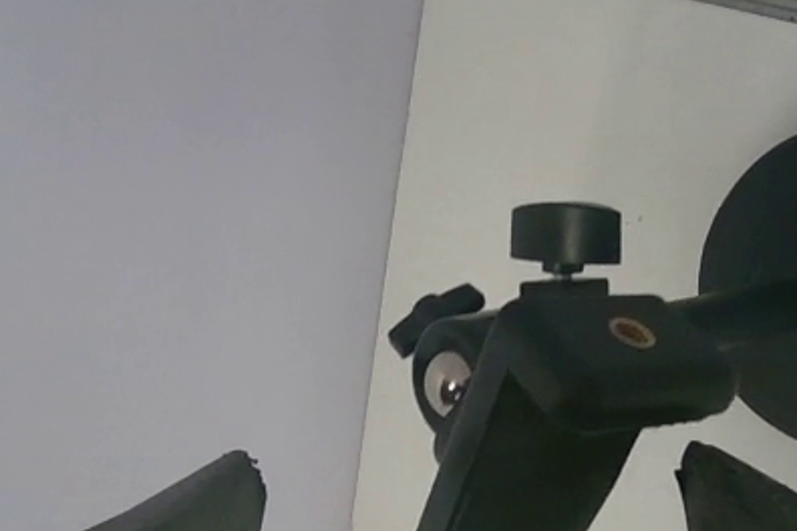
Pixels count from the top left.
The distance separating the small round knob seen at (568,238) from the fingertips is 4.9 cm.
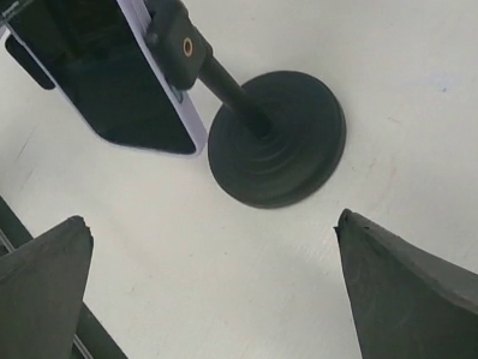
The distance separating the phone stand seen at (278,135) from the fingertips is 21.8 cm.
